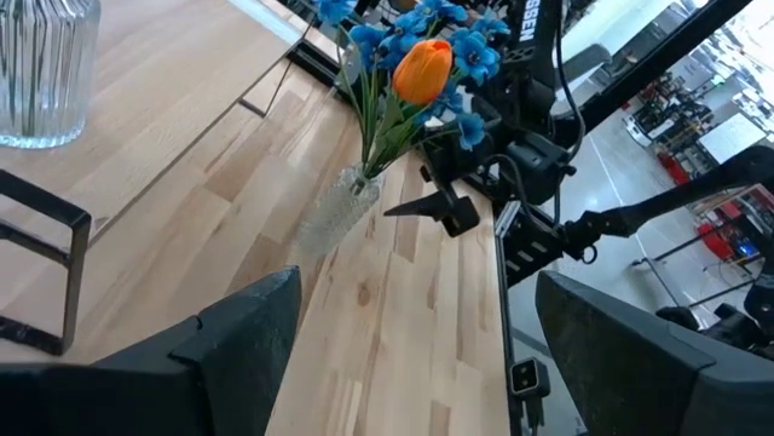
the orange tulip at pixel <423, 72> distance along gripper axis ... 18.2 centimeters
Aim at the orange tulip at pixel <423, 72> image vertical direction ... up
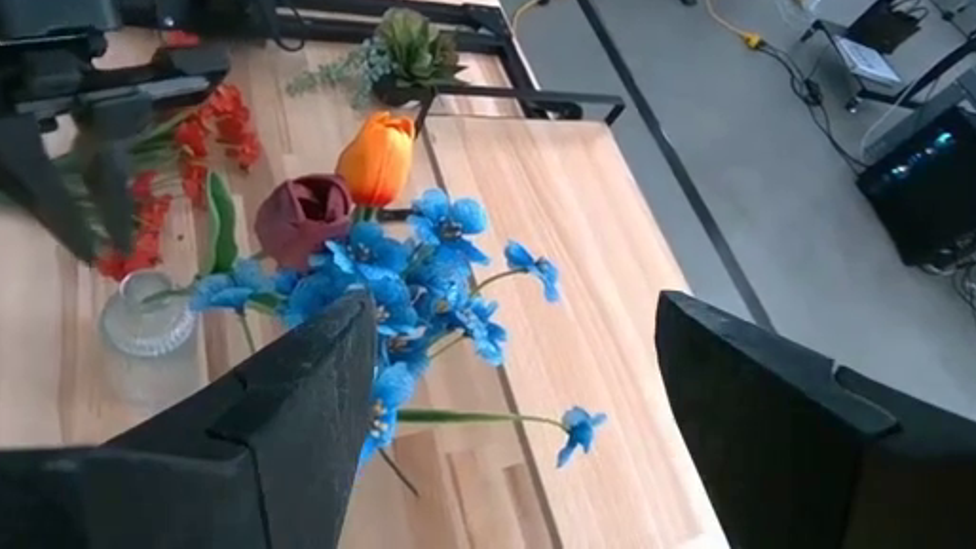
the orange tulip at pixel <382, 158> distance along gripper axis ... 16.2 centimeters
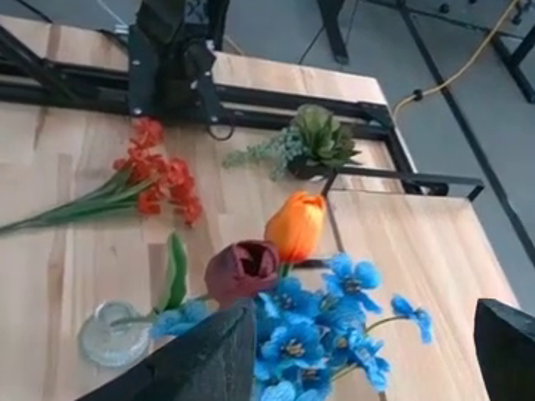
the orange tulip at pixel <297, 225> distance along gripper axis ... 16.7 centimeters
